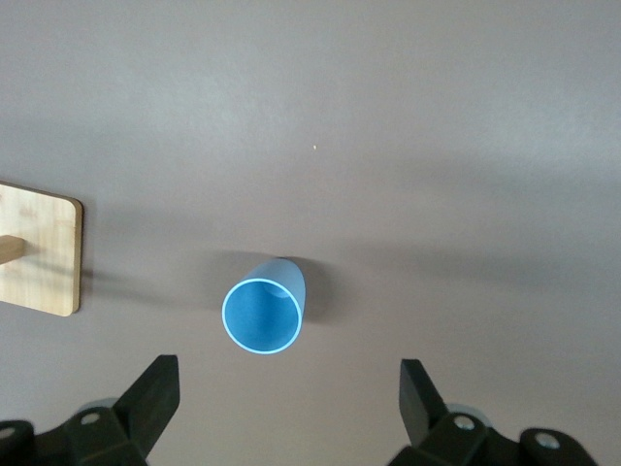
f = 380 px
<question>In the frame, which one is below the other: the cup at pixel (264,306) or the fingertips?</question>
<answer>The fingertips.</answer>
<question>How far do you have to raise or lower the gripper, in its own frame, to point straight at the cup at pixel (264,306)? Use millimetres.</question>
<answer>Down: 43 mm.</answer>
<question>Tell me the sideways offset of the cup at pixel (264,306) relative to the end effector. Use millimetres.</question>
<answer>Left: 48 mm.</answer>
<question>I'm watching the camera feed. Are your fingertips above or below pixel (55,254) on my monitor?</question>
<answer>Below.</answer>
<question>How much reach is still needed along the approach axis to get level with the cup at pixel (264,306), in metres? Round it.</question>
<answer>Around 0.28 m.</answer>
